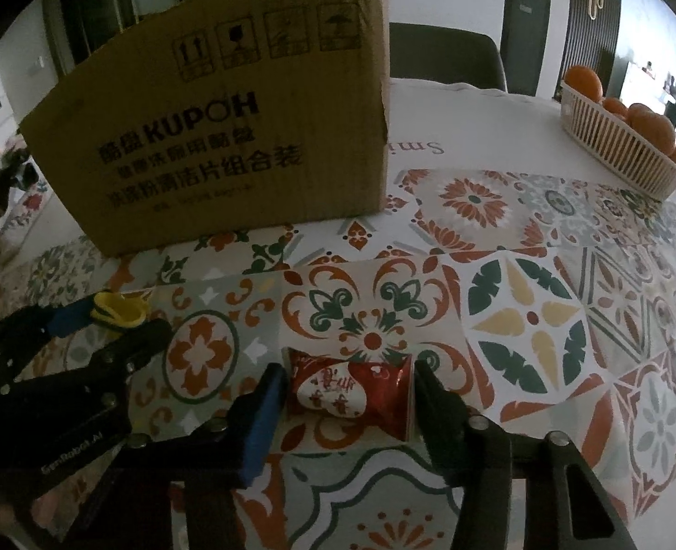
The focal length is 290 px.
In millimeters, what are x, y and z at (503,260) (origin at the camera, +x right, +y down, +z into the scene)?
(101, -10, 154)

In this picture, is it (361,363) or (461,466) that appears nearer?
(461,466)

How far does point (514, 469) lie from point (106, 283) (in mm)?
268

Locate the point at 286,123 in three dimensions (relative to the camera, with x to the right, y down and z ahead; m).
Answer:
(-0.026, -0.074, 0.125)

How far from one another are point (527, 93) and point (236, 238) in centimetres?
310.9

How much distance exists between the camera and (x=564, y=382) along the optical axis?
0.105m

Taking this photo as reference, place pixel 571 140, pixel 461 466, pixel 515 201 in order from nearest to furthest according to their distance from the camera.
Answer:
pixel 461 466, pixel 515 201, pixel 571 140

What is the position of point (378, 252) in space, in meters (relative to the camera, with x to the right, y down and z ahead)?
(0.023, -0.013, 0.164)

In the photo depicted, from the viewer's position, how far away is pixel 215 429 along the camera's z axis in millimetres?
71

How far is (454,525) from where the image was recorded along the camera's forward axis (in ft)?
0.248

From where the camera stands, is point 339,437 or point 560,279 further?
point 560,279

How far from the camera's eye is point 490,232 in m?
0.169

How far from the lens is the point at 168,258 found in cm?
18.0

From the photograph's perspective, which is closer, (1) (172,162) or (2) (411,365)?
(2) (411,365)

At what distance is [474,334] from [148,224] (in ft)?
0.701

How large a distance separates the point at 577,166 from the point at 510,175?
0.442ft

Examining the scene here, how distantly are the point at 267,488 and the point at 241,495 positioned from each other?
1.3 cm

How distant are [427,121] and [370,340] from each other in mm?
265

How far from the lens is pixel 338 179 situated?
15.7 centimetres

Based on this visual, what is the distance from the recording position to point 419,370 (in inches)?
4.08

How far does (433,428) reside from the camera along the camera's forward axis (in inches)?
3.09

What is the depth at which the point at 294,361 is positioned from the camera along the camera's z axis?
113 mm

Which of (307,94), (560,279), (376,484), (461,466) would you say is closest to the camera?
(461,466)
